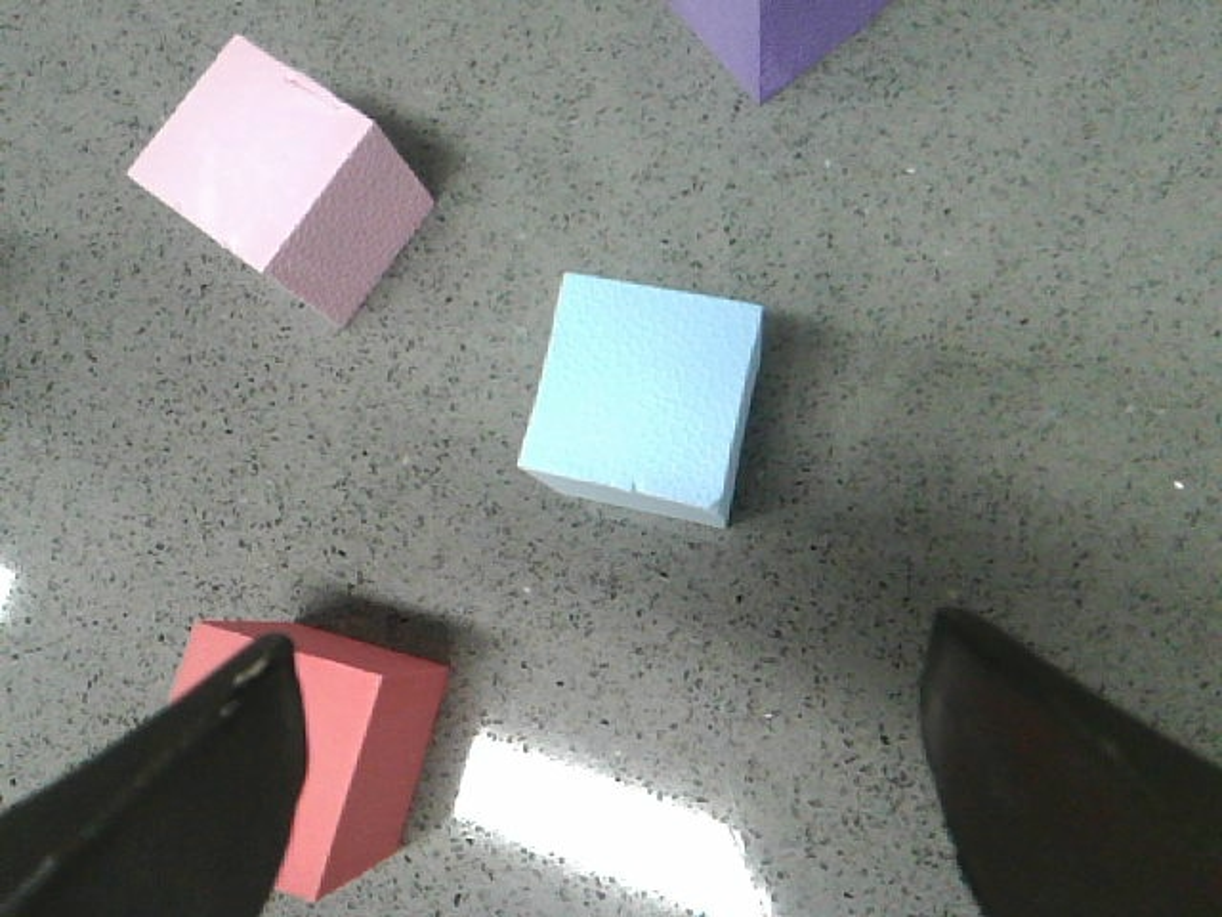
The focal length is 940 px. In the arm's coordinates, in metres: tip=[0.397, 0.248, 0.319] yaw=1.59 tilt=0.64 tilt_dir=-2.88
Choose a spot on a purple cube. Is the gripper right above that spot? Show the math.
Purple cube: pixel (766, 39)
Spot straight below the gripper: (736, 689)
Gap right in the image ≈ 0.023 m
Gap up in the image ≈ 0.204 m
Image right, in the arm's axes = (cos(yaw), sin(yaw)) = (cos(1.59), sin(1.59)) = (-0.019, 1.000)
Image up, in the arm's axes = (-sin(yaw), cos(yaw)) = (-1.000, -0.019)
Move = gap right · image right + gap up · image up = 0.023 · (-0.019, 1.000) + 0.204 · (-1.000, -0.019) = (-0.204, 0.019) m
Goal = tip + move = (0.397, 0.248) + (-0.204, 0.019) = (0.193, 0.267) m
Length of the move = √((-0.204)² + 0.019²) = 0.205 m
Lined up (within 0.02 m)? 0.205 ≥ 0.02, so no
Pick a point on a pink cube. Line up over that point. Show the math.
Pink cube: pixel (264, 161)
Spot straight below the gripper: (736, 689)
Gap right in the image ≈ -0.135 m
Gap up in the image ≈ 0.164 m
Image right, in the arm's axes = (cos(yaw), sin(yaw)) = (cos(1.59), sin(1.59)) = (-0.019, 1.000)
Image up, in the arm's axes = (-sin(yaw), cos(yaw)) = (-1.000, -0.019)
Move = gap right · image right + gap up · image up = -0.135 · (-0.019, 1.000) + 0.164 · (-1.000, -0.019) = (-0.161, -0.138) m
Goal = tip + move = (0.397, 0.248) + (-0.161, -0.138) = (0.236, 0.110) m
Length of the move = √((-0.161)² + (-0.138)²) = 0.212 m
Already lined up (within 0.02 m)? 0.212 ≥ 0.02, so no
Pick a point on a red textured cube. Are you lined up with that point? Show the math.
Red textured cube: pixel (371, 698)
Spot straight below the gripper: (736, 689)
Gap right in the image ≈ -0.096 m
Gap up in the image ≈ 0.000 m
Image right, in the arm's axes = (cos(yaw), sin(yaw)) = (cos(1.59), sin(1.59)) = (-0.019, 1.000)
Image up, in the arm's axes = (-sin(yaw), cos(yaw)) = (-1.000, -0.019)
Move = gap right · image right + gap up · image up = -0.096 · (-0.019, 1.000) + 0.000 · (-1.000, -0.019) = (0.002, -0.096) m
Goal = tip + move = (0.397, 0.248) + (0.002, -0.096) = (0.399, 0.152) m
Length of the move = √(0.002² + (-0.096)²) = 0.096 m
Lined up (within 0.02 m)? 0.096 ≥ 0.02, so no
